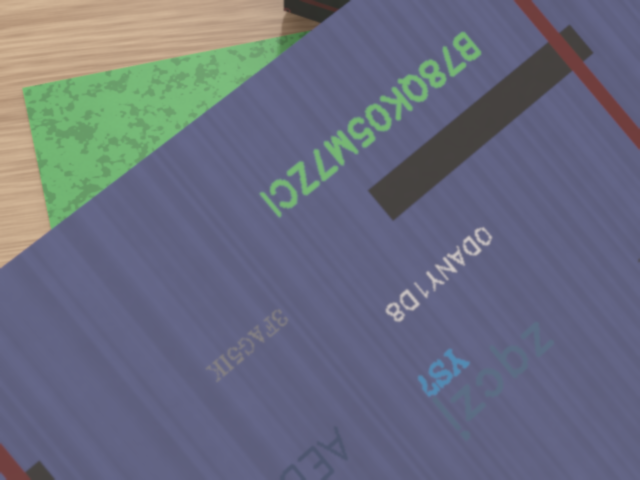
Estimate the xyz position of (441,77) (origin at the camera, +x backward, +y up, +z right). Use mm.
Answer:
(-184, 22, 16)

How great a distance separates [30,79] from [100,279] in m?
0.25

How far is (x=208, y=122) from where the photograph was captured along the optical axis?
176 mm

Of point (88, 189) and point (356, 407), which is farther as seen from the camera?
point (88, 189)

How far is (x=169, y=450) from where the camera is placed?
166 millimetres

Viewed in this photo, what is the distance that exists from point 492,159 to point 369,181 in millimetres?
18

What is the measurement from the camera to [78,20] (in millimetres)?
420

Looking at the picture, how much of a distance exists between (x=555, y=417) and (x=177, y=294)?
0.05m

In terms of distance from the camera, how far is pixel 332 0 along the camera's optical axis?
16.07 inches

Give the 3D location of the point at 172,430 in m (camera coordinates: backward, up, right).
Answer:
(-0.167, -0.023, -0.018)

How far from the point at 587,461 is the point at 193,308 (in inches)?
2.17

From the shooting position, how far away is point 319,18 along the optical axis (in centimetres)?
41.7

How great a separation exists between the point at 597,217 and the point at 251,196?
4.7 centimetres

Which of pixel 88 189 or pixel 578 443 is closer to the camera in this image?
pixel 578 443

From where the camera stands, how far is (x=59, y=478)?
163 millimetres

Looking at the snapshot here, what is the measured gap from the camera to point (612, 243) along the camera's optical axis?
0.18 metres

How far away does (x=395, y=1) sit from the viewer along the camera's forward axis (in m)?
0.18

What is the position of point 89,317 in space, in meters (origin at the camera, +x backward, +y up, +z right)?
(-0.168, -0.010, -0.028)

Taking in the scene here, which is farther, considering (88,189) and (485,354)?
(88,189)

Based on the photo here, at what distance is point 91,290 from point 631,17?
85 millimetres

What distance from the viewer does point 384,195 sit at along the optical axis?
17.9 centimetres
